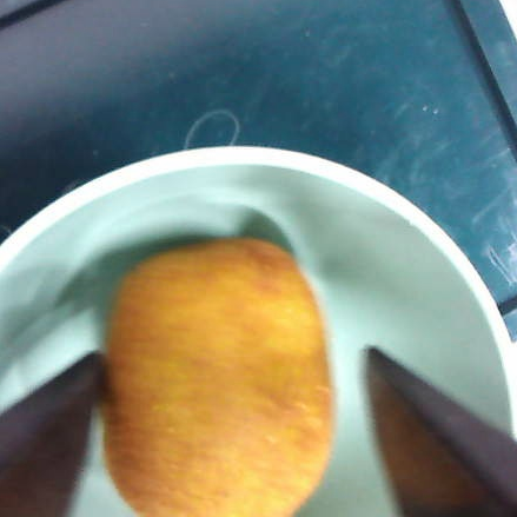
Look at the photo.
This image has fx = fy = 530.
pointing at the teal bowl at pixel x=437, y=305: required horizontal and vertical move -> Right by 1.8 inches, then up by 0.4 inches
tcp to the teal bowl at pixel x=437, y=305 along the approach axis, how far -> Around 0.3 inches
How far away from the fingertips is the golden fruit at pixel x=219, y=377? -> Around 0.3 inches
